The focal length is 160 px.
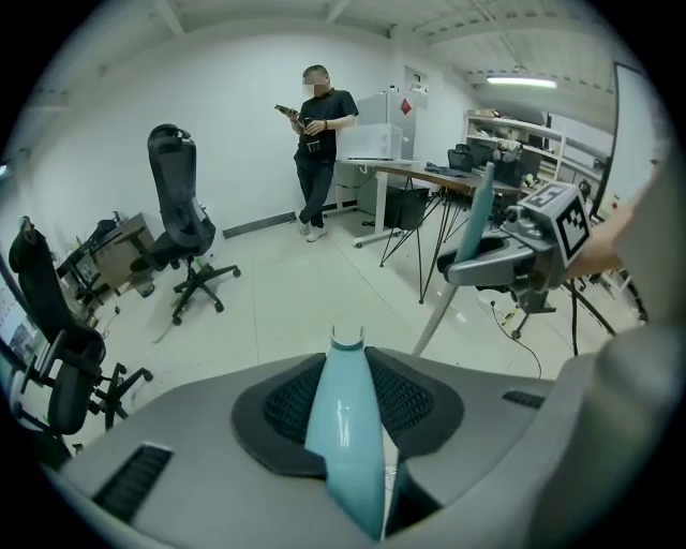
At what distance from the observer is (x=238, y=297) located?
41.08 inches

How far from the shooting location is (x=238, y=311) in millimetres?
950

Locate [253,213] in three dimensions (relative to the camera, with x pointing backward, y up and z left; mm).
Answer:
(-1818, 725, 1151)

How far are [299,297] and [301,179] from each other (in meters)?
1.06

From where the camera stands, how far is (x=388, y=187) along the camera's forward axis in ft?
5.08

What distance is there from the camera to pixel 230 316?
0.91 metres

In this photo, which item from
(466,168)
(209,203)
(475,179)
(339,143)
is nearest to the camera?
(475,179)

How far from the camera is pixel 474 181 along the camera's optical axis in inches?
22.35

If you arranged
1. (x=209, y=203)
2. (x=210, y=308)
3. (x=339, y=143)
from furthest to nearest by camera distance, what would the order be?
(x=209, y=203), (x=339, y=143), (x=210, y=308)

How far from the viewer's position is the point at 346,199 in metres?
2.23

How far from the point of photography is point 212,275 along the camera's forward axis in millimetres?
1067

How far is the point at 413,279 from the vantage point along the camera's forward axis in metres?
1.15

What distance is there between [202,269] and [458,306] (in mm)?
2044

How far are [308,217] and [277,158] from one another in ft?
2.91

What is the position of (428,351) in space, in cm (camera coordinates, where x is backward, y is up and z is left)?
(-72.7, -41.2, -42.9)

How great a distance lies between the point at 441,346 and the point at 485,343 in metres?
0.30

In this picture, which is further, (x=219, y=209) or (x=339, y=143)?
(x=219, y=209)

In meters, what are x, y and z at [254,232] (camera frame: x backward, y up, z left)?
(-1.889, 0.504, 1.159)

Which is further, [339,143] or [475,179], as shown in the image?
[339,143]

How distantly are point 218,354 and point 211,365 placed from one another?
0.232 ft

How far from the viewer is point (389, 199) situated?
1.61 metres

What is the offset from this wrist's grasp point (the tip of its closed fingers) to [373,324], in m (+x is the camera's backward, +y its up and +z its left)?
(-0.766, -0.246, -0.154)

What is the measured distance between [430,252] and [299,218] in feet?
4.37

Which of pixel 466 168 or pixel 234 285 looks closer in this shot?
pixel 234 285

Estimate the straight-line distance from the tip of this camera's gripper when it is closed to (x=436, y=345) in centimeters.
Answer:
86.7

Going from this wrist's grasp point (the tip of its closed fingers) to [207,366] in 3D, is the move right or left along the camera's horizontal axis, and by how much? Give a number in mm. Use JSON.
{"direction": "left", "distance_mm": 761}

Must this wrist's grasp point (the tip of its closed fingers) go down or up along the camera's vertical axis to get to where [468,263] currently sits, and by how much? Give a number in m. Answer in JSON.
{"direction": "up", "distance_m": 0.062}
